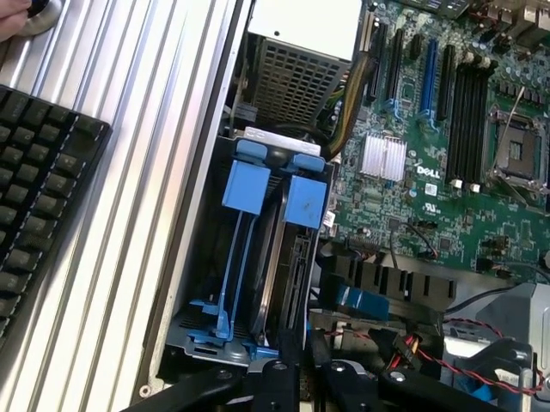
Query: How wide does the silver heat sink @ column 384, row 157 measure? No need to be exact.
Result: About 4 cm
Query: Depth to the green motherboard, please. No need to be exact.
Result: About 35 cm
